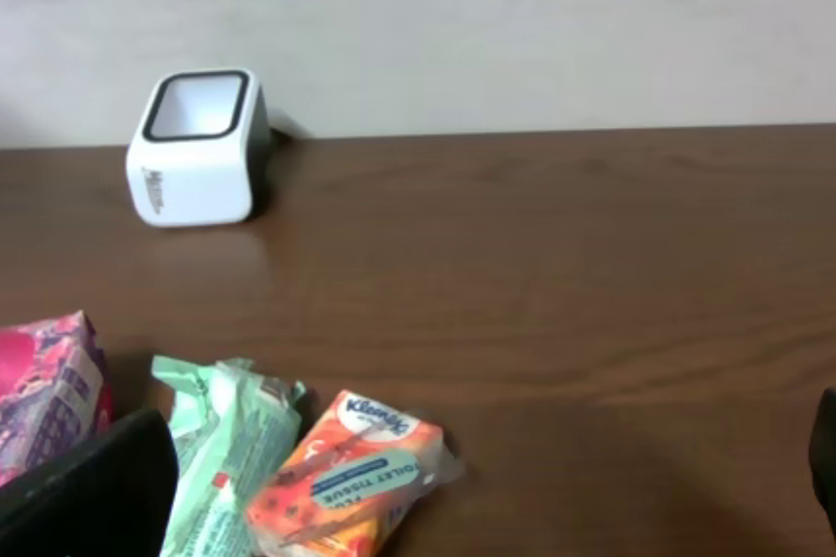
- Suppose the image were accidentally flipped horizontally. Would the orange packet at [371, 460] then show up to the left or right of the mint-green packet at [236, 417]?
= left
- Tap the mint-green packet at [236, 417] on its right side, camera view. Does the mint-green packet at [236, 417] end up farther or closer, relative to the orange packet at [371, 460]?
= farther
